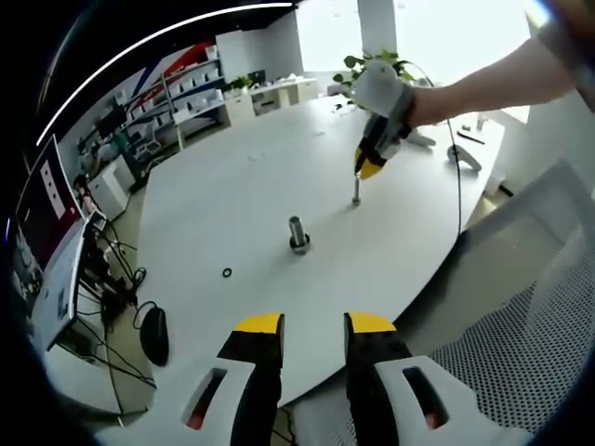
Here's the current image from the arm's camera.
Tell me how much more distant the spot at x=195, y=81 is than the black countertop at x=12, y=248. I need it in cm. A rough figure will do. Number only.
Not in view.

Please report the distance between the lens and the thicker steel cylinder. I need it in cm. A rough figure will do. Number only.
30

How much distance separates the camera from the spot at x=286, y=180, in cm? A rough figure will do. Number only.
48

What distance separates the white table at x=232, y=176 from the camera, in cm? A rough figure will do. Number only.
54

